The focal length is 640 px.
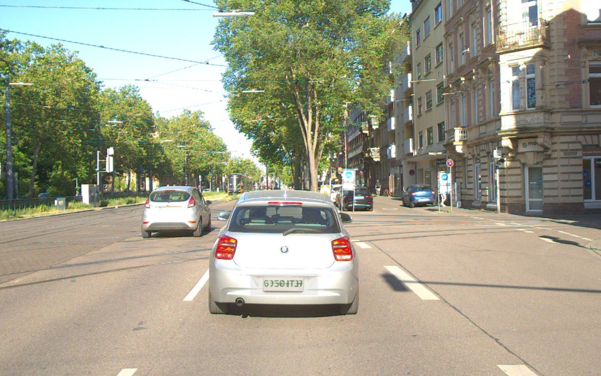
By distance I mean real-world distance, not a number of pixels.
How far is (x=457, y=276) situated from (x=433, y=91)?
40.2m

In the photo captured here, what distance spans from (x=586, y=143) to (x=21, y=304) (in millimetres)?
28614

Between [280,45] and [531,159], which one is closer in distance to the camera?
[531,159]

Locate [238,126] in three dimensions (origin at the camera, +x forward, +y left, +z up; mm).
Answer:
(78704, 7614, 7257)

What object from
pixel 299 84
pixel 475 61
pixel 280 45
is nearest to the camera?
pixel 475 61

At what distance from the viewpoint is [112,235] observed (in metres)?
19.4

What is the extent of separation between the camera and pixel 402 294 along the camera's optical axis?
8.95 m

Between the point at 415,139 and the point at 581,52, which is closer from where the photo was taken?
the point at 581,52

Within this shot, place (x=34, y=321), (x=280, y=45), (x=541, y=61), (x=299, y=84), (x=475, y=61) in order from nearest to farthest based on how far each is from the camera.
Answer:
(x=34, y=321)
(x=541, y=61)
(x=475, y=61)
(x=280, y=45)
(x=299, y=84)

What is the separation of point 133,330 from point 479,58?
3315 cm

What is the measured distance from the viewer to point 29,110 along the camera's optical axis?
6619cm

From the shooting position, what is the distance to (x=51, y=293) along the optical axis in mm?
8936

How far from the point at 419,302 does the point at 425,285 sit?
1.48 meters

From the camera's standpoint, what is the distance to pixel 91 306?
8.03m

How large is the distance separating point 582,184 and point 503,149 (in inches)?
162

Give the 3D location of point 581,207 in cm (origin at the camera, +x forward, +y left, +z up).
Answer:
(3059, -1354, -89)

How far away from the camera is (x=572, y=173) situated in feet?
101

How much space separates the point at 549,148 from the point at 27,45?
55.6 metres

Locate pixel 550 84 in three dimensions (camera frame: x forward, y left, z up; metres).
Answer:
(30.55, -12.00, 4.75)

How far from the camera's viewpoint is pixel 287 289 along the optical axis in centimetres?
658

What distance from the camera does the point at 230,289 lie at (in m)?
6.61

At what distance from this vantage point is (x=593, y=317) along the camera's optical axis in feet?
24.6

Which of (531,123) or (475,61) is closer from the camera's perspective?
(531,123)
